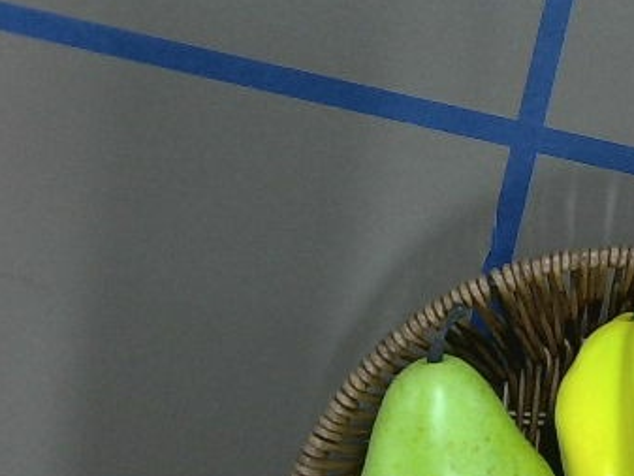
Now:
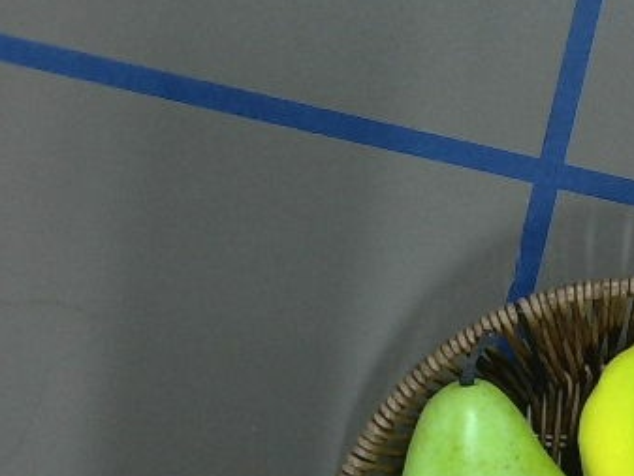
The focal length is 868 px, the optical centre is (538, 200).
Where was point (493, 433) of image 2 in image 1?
[462, 413]
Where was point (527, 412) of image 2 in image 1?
[503, 389]
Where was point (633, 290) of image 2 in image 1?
[613, 261]
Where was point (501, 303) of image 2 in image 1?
[474, 274]
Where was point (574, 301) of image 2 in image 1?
[551, 273]
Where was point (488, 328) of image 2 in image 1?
[457, 301]
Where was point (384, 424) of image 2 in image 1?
[347, 402]
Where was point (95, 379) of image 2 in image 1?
[48, 354]
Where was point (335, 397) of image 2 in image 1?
[302, 373]
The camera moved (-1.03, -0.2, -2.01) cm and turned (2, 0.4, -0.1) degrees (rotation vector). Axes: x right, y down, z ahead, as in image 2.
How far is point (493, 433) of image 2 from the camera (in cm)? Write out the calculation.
Match in image 1: (462, 413)
Lens distortion: small
With the camera's turn undone = (462, 413) rotated by (-2, -0.4, 0.1) degrees = (455, 445)
Disparity in x = 455 − 493 = -38 px
Pixels from centre = 455 − 538 = -83 px
Depth = (focal length × move right − pixels from centre × move ahead) ÷ disparity = (868 × (-1.03) − (-83) × (-2.01)) ÷ (-38) = (-894.04 − 166.83) ÷ (-38) = -1060.87 ÷ (-38) = 27.9 cm
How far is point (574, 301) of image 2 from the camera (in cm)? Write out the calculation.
Match in image 1: (551, 273)
Lens distortion: small
With the camera's turn undone = (551, 273) rotated by (-2, -0.4, 0.1) degrees = (545, 304)
Disparity in x = 545 − 574 = -29 px
Pixels from centre = 545 − 538 = 7 px
Depth = (focal length × move right − pixels from centre × move ahead) ÷ disparity = (868 × (-1.03) − 7 × (-2.01)) ÷ (-29) = (-894.04 − (-14.07)) ÷ (-29) = -879.97 ÷ (-29) = 30.3 cm
